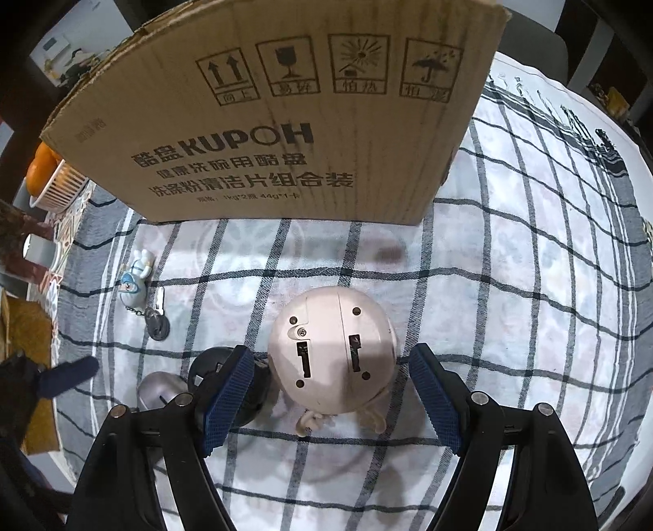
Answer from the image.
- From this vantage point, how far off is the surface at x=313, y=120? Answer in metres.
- 0.080 m.
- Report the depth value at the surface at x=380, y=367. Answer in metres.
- Estimated at 0.118 m.
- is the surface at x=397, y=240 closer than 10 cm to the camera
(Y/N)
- N
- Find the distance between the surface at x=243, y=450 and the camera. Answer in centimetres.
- I'd estimate 14.3 cm.
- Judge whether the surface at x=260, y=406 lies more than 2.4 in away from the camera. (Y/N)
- Y
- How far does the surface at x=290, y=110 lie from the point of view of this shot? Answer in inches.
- Looks like 2.9 in.
